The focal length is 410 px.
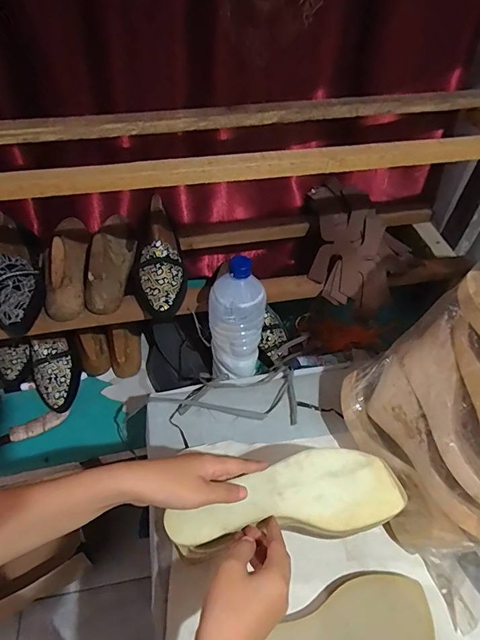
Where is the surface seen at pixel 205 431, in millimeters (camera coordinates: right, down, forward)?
(-49, 157, 573)

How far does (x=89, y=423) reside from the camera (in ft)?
2.40

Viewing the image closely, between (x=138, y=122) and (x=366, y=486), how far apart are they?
0.56 meters

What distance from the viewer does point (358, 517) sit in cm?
41.8

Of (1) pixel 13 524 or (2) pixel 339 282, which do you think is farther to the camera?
(2) pixel 339 282

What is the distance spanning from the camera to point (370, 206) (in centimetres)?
78.4

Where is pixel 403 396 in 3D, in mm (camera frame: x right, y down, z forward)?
(203, 95, 505)

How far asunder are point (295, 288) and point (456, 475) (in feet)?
1.23

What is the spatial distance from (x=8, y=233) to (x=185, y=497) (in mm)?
511

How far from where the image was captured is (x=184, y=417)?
0.58 meters

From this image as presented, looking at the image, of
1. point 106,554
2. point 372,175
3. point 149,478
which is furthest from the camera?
point 106,554

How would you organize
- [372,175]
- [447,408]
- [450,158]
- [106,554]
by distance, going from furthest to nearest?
[106,554], [372,175], [450,158], [447,408]

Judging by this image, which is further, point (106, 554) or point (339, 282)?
point (106, 554)

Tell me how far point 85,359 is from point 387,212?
672 millimetres

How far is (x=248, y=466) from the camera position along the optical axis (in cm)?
42.6

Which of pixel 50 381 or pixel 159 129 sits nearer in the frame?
pixel 159 129

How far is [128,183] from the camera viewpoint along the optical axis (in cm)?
46.6

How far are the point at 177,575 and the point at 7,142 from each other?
1.953 ft

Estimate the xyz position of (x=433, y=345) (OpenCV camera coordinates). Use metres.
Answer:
(0.222, 0.029, 0.467)

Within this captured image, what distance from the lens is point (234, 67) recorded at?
715mm

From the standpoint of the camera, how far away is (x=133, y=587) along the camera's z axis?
1064 millimetres

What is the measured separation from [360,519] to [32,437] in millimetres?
555

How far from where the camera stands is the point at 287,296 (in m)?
0.70
